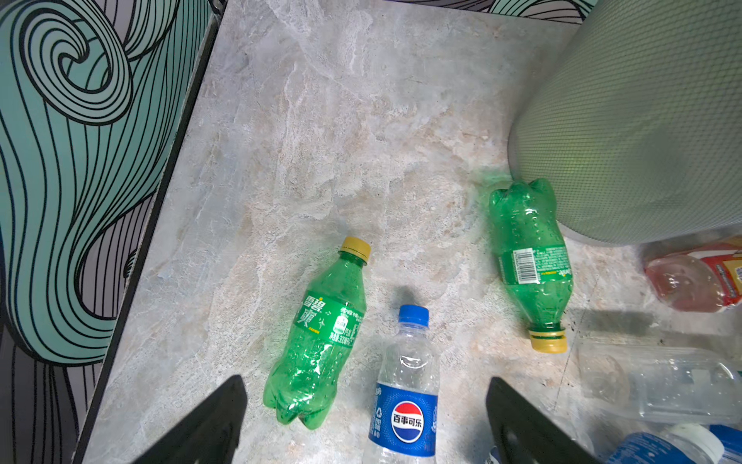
Please indicate whether the Pepsi bottle at pixel column 403, row 427 is to the left or right of the robot's gripper in the image.
Answer:
Right.
do the fingertips overshoot the Pepsi bottle at pixel column 403, row 427 when the gripper goes 90 millimeters forward?
Answer:
Yes.
hey, is the gripper to the right of the green plastic bottle at pixel column 300, row 392 right now?
Answer:
Yes.
Along the gripper's pointing axis, does a displacement of 33 millimeters leave the fingertips short of the plane level with the green plastic bottle at pixel column 300, row 392?
Answer:
Yes.
